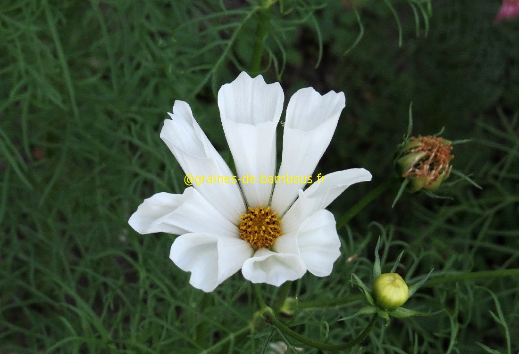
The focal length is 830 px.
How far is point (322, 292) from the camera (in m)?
0.309
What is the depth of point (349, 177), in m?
0.230
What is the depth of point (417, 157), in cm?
24.6
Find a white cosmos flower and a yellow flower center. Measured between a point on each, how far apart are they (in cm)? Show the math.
White cosmos flower: pixel (250, 207), depth ≈ 25.8 cm
Yellow flower center: pixel (260, 227), depth ≈ 24.9 cm
Gap in the image plane ≈ 0.6 cm
Depth gap = 25.8 - 24.9 = 0.9 cm
Total distance = sqrt(gap in the image plane^2 + depth gap^2) = sqrt(0.6^2 + 0.9^2) = 1.1 cm
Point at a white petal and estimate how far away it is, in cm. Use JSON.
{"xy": [252, 130], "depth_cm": 24.2}
